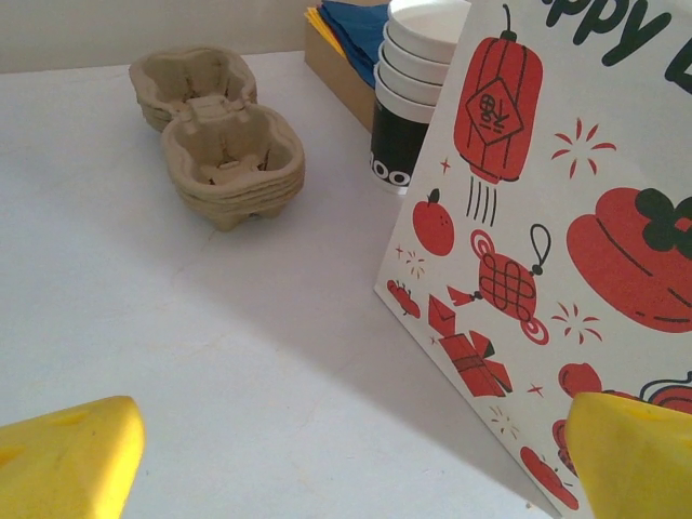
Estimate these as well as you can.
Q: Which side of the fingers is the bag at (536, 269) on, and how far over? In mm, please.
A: right: 86mm
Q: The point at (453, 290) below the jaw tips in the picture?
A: no
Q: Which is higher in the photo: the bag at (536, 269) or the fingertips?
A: the bag at (536, 269)
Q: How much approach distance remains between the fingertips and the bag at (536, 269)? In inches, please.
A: 4.2in
